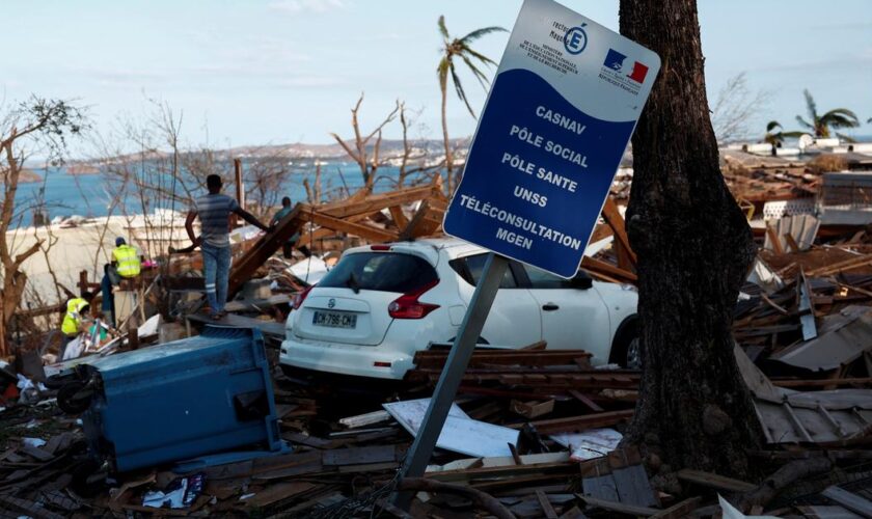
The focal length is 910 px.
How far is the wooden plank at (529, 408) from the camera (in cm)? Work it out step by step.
Edges: (510, 409), (554, 408)
Actual size ≈ 37.0 cm
Size in pixels = √((554 - 510)² + (409 - 408)²) = 44 px
Depth = focal length × actual size / size in pixels = 910 × 37.0 / 44 = 765.2 cm
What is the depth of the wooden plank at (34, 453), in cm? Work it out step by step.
Edges: (21, 447), (51, 458)
Actual size ≈ 29.9 cm
Size in pixels = √((51 - 21)² + (458 - 447)²) = 32 px
Depth = focal length × actual size / size in pixels = 910 × 29.9 / 32 = 850.3 cm
